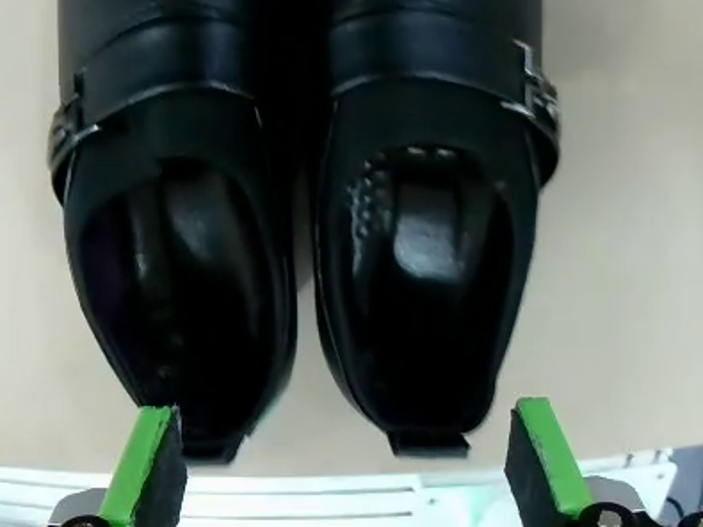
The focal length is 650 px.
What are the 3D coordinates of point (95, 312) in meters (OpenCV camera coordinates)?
(-0.078, 0.015, 0.187)

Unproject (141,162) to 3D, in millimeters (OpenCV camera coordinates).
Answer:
(-56, -26, 164)

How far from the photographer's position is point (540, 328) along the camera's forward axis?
0.299 meters

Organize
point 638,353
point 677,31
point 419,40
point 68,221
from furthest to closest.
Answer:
1. point 638,353
2. point 677,31
3. point 68,221
4. point 419,40

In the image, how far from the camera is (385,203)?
0.169m

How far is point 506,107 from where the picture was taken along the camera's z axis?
0.167 metres

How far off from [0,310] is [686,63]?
33.7 cm

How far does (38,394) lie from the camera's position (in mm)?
299

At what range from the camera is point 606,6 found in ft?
0.783

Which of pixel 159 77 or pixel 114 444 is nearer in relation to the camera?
pixel 159 77

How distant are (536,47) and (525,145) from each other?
3.5cm

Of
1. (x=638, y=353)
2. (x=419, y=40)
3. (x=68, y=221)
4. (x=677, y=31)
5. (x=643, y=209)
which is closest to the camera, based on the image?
(x=419, y=40)

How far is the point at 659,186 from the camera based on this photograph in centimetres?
27.3

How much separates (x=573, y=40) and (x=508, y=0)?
0.281 ft

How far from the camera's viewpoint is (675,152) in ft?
0.874

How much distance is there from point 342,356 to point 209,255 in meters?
0.050

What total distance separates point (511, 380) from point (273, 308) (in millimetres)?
167

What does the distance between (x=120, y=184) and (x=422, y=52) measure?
0.088 m

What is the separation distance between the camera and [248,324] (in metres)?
0.186

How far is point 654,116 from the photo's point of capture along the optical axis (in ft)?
0.850

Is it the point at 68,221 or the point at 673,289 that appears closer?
the point at 68,221

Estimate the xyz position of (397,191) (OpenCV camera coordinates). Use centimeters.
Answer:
(1.2, -1.9, 16.8)

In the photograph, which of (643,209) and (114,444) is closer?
(643,209)
